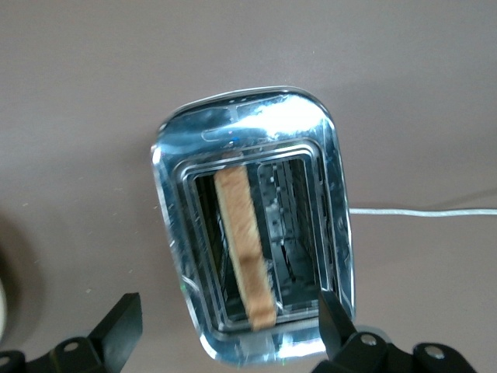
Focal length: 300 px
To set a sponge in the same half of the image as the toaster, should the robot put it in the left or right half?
right

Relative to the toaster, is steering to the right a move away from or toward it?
toward

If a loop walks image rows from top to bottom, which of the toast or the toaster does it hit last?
the toast

